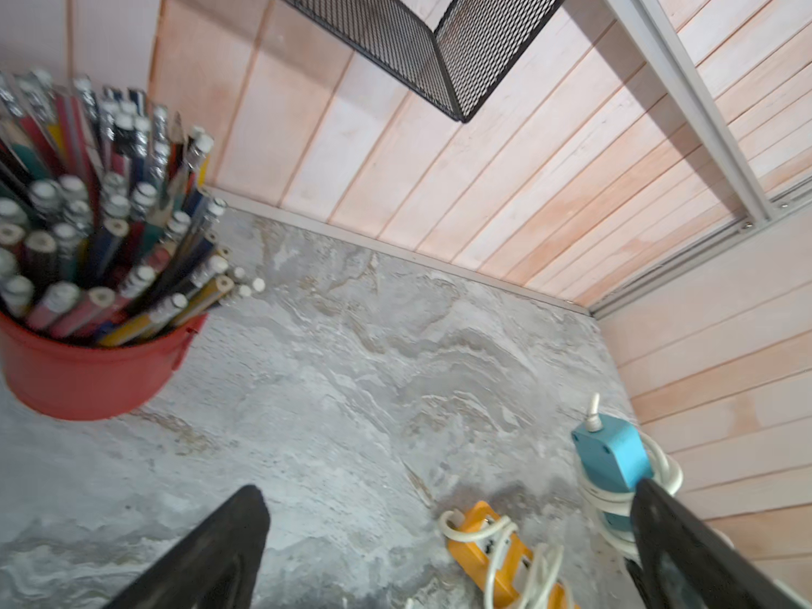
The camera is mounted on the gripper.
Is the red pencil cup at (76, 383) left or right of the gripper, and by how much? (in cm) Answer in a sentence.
The sideways correction needed to align the end effector with the red pencil cup at (76, 383) is 20.6cm left.
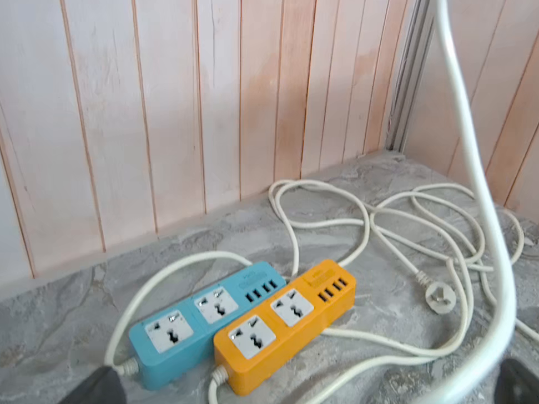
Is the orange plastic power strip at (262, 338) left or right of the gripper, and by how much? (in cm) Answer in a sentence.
The sideways correction needed to align the end effector with the orange plastic power strip at (262, 338) is 4.4cm left.
